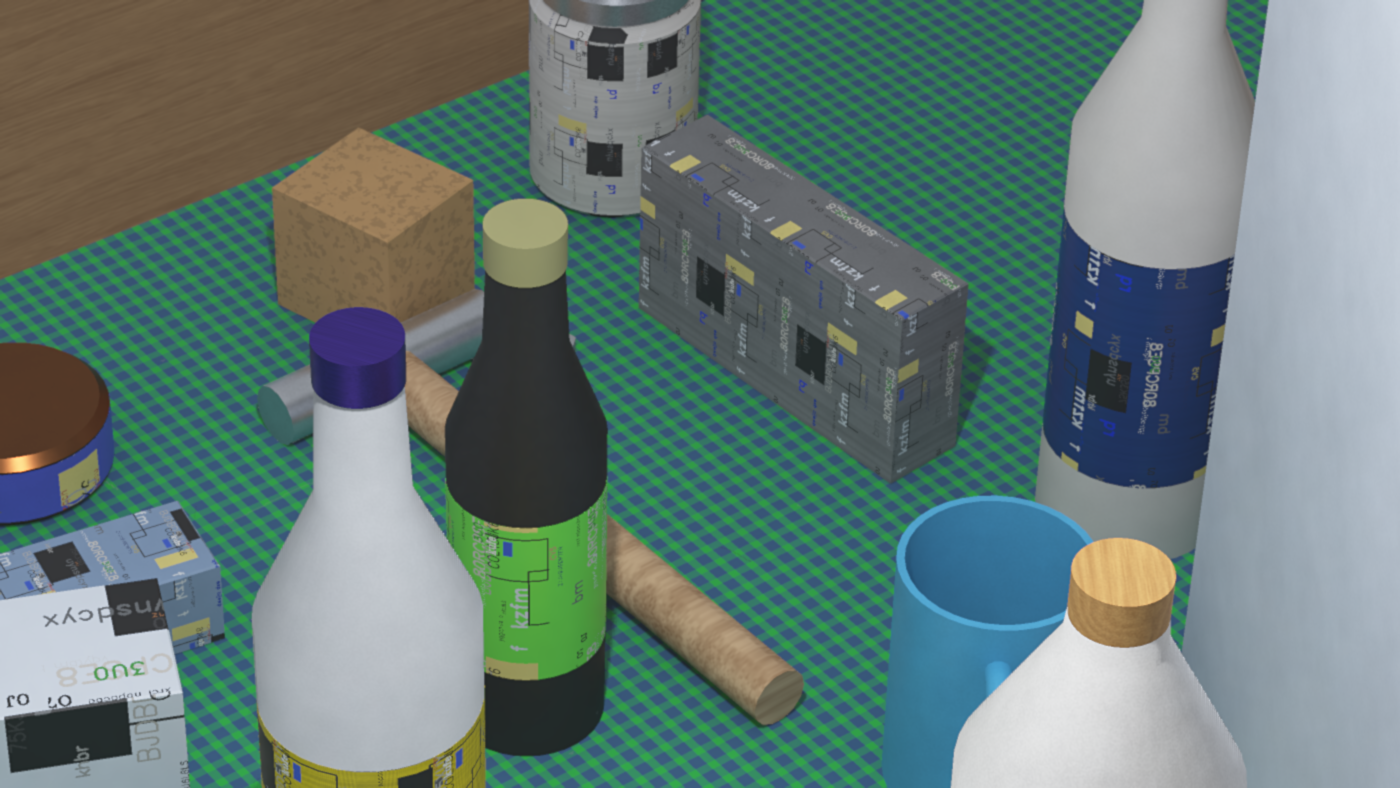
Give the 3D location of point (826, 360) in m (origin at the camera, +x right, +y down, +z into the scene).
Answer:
(0.053, -0.014, 1.658)

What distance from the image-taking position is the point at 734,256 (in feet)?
5.50

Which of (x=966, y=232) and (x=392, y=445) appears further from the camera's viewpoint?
(x=966, y=232)

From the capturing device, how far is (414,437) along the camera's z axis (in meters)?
1.68

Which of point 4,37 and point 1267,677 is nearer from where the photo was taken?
point 1267,677

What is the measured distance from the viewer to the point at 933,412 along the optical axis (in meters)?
1.66

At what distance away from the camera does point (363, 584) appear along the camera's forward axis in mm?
1273

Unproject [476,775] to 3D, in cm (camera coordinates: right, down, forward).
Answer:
(-7.5, 12.8, 134.0)

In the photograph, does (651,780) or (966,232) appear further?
(966,232)

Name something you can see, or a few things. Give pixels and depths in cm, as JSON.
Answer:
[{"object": "bottle", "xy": [367, 597], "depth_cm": 127.4}]

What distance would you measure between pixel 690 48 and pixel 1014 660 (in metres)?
0.42

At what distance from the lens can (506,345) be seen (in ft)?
4.67

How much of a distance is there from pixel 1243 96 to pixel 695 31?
32.8cm

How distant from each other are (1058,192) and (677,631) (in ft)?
1.21

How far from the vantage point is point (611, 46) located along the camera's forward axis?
5.702 ft

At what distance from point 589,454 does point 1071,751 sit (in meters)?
0.34

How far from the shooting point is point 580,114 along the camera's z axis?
5.786 feet

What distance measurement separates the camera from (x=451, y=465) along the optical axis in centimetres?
145.9
